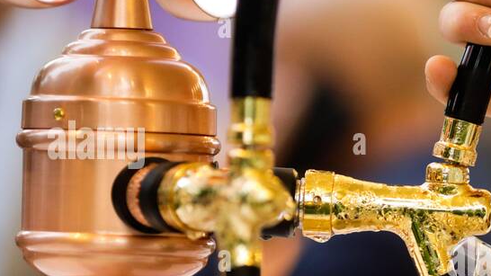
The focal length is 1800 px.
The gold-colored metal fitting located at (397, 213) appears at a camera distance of seventy-four centimetres.
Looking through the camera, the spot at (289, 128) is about one hundred eighty-four centimetres away.
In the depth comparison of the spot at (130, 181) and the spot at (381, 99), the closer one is the spot at (130, 181).
